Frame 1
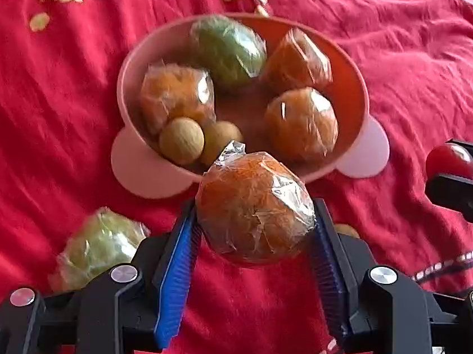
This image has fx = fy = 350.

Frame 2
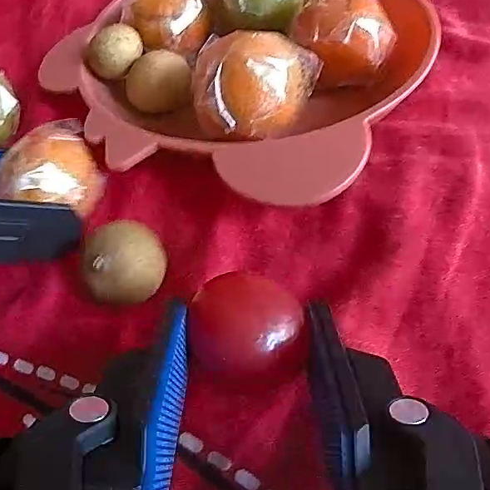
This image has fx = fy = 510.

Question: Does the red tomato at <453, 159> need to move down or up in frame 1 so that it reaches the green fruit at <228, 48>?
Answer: Up.

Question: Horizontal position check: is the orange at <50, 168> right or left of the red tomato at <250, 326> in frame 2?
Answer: Left.

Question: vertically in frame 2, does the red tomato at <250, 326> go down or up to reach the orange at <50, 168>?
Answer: Up.

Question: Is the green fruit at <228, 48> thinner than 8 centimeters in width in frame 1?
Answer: Yes.

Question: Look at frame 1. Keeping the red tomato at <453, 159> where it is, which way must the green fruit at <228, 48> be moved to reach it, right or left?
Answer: Right.

